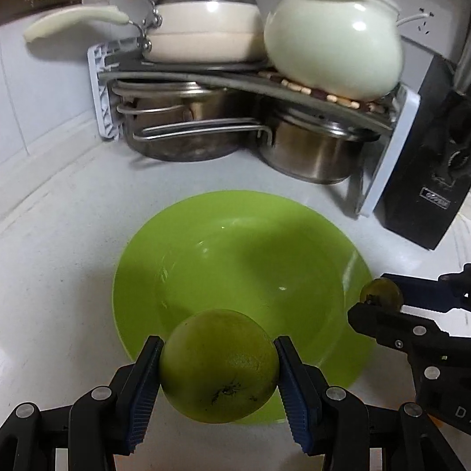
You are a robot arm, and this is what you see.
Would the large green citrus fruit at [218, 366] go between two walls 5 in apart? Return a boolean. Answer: true
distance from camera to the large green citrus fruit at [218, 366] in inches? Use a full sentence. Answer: The estimated depth of the large green citrus fruit at [218, 366] from the camera is 3.7 in.
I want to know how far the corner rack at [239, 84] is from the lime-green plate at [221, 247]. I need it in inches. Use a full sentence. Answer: The direct distance between the corner rack at [239, 84] and the lime-green plate at [221, 247] works out to 6.8 in.
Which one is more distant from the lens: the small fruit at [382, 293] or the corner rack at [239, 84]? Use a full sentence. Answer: Given the small fruit at [382, 293] and the corner rack at [239, 84], the farther one from the lens is the corner rack.
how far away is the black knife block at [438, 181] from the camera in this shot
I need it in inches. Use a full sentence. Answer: The black knife block at [438, 181] sits 8.6 in from the camera.
